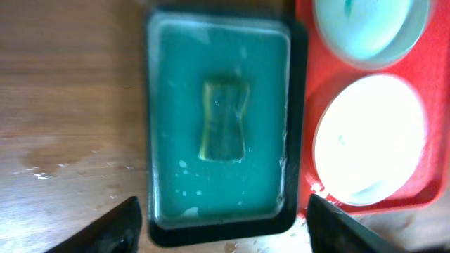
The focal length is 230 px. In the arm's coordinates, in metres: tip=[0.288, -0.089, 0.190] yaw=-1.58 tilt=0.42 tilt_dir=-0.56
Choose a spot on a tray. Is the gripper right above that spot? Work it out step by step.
Tray: pixel (422, 67)
Going straight down, the gripper lands at: (189, 137)
Gap right in the image ≈ 0.376 m
Gap up in the image ≈ 0.104 m
Image right, in the arm's axes = (cos(yaw), sin(yaw)) = (cos(-1.58), sin(-1.58)) = (-0.009, -1.000)
Image up, in the arm's axes = (-sin(yaw), cos(yaw)) = (1.000, -0.009)
Move = gap right * image right + gap up * image up = 0.376 * (-0.009, -1.000) + 0.104 * (1.000, -0.009) = (0.101, -0.377) m
Goal = tip + move = (0.288, -0.089) + (0.101, -0.377) = (0.389, -0.466) m
Distance to move = sqrt(0.101^2 + (-0.377)^2) = 0.390 m
Lined up (within 0.02 m)? 0.390 >= 0.02, so no
